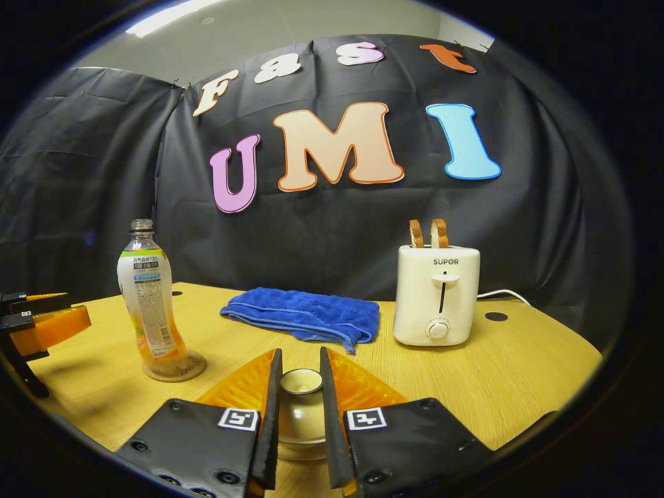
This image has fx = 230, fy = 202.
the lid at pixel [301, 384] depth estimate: 105 millimeters
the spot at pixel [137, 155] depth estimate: 698 millimeters
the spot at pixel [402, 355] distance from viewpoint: 304 millimeters
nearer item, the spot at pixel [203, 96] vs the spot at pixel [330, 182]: the spot at pixel [330, 182]
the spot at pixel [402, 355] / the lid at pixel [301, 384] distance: 260 millimeters
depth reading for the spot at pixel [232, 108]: 758 millimeters
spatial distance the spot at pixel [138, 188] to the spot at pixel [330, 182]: 944 millimeters
